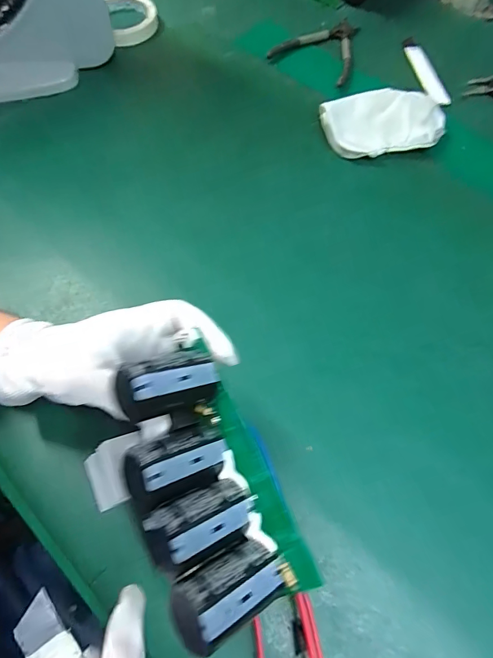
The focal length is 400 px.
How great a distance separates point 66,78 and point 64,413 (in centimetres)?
40.6

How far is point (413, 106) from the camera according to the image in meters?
0.449

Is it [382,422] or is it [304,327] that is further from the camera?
[304,327]

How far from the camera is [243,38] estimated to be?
1.772 ft

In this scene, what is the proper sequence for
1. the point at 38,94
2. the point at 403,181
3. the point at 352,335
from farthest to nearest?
the point at 38,94 > the point at 403,181 > the point at 352,335

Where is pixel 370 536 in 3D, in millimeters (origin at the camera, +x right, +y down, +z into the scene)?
(91, 153, 294)

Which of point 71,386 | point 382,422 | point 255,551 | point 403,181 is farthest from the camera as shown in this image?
point 403,181

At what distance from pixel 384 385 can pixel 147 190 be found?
0.320 m

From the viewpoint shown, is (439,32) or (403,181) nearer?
(403,181)

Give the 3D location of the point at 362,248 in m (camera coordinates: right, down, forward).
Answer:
(0.117, -0.081, 0.402)

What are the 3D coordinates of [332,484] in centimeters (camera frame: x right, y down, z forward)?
(6.7, 12.1, 31.2)

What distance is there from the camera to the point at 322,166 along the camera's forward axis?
454mm

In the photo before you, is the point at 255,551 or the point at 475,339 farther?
the point at 475,339

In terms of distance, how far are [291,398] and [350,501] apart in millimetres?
91

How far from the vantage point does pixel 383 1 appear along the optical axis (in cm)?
60.0

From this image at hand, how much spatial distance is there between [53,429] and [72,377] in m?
0.092

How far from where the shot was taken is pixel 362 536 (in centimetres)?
29.5

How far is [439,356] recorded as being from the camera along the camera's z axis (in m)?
0.348

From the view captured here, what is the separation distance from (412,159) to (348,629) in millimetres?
445

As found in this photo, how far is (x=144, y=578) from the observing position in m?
0.274

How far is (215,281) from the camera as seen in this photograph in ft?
1.316

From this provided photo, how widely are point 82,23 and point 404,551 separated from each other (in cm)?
65.3

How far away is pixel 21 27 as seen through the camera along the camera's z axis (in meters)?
0.453
